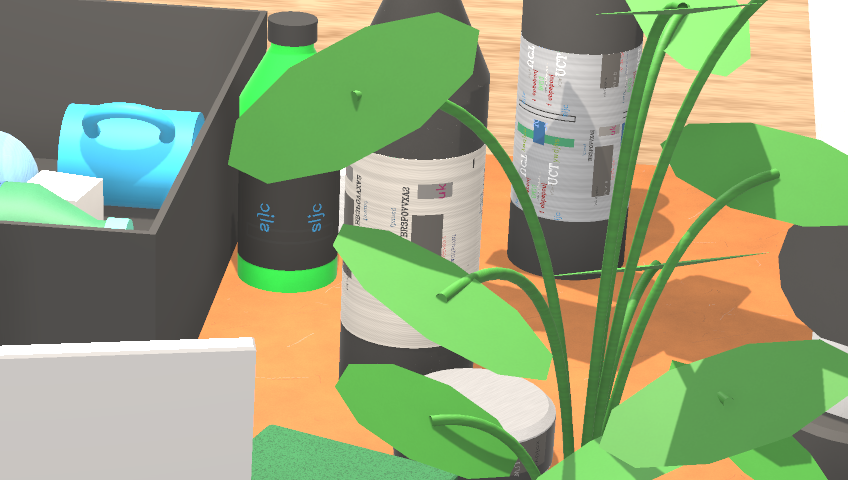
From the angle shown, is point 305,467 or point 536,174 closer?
point 305,467

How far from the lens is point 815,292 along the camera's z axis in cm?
114.5

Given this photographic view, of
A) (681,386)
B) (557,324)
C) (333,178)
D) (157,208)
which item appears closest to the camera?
(681,386)

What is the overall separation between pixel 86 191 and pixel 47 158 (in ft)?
0.575

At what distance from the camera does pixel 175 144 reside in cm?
144.2

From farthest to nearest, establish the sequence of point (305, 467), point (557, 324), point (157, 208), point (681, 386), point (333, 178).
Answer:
point (157, 208)
point (333, 178)
point (305, 467)
point (557, 324)
point (681, 386)

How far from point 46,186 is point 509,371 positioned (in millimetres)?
797

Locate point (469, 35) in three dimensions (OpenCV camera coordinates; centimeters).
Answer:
(1.4, -6.4, 69.9)

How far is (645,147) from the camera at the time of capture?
71.49 inches

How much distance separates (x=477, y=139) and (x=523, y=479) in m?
0.183

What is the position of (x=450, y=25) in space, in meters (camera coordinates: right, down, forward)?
(0.008, -0.068, 0.701)

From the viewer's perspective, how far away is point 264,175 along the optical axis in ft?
2.283

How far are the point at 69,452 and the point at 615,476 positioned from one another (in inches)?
8.11

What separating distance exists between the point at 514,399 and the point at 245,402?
0.360m

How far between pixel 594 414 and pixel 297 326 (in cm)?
52.8

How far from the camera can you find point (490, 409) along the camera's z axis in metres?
1.162

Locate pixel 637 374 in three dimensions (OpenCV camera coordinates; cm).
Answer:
(12.4, 7.8, 128.8)

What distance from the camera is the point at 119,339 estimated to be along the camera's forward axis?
116.5cm

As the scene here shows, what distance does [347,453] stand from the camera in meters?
1.131

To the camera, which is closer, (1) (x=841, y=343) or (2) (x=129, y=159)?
(1) (x=841, y=343)

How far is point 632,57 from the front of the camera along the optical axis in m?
1.368

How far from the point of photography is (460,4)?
1173 millimetres

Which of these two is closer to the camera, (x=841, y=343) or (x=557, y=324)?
(x=557, y=324)
